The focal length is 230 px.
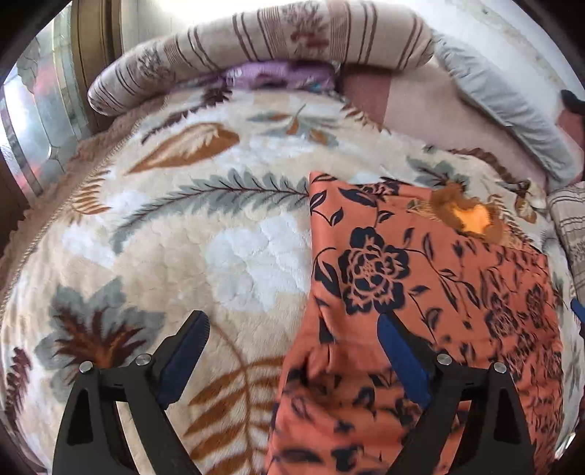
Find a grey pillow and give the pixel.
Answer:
(512,121)

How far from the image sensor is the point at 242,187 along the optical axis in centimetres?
23.4

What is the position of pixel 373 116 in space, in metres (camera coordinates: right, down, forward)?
(0.180, -0.297, 0.408)

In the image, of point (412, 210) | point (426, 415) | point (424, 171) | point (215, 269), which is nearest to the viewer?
point (426, 415)

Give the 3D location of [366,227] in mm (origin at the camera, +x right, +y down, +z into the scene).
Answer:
(66, -21, 192)

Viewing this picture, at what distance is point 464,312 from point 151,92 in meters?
0.653

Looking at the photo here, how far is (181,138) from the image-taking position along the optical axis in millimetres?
283

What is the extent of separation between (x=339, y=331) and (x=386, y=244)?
0.093 metres

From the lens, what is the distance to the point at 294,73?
32.2 cm

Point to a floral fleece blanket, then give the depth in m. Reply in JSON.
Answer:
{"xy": [219, 227], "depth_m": 0.203}

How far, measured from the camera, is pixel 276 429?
4.08 inches

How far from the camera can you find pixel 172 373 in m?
0.066

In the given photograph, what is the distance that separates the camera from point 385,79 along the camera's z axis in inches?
13.70

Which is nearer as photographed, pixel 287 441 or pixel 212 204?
pixel 287 441

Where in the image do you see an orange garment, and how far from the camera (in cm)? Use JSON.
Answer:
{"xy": [369, 263], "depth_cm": 17.7}

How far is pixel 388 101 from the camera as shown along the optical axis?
0.375 metres

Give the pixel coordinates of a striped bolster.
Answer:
(292, 33)

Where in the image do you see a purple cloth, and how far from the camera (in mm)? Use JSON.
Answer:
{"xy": [281, 74], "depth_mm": 316}

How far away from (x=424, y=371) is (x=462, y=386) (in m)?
0.017

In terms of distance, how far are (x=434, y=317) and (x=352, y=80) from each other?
49.7 centimetres

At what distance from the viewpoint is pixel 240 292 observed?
17.0 centimetres

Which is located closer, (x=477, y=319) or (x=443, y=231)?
(x=477, y=319)
